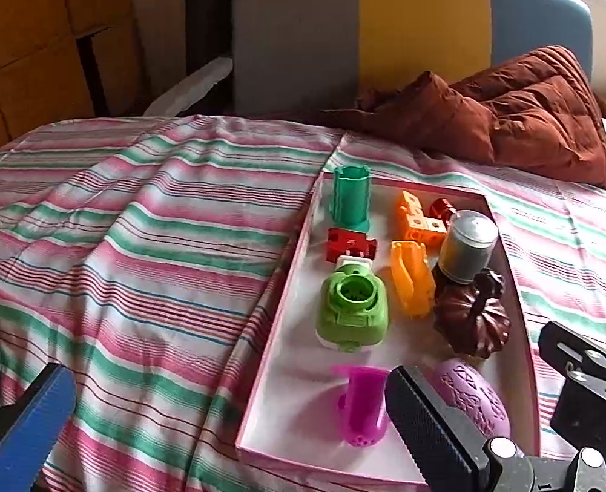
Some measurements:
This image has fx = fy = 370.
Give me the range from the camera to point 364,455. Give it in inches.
8.0 in

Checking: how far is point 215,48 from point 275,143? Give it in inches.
29.4 in

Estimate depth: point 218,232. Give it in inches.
14.6 in

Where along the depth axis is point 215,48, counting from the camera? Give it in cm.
104.0 cm

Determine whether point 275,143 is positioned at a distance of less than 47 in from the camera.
yes

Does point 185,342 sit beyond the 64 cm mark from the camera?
no

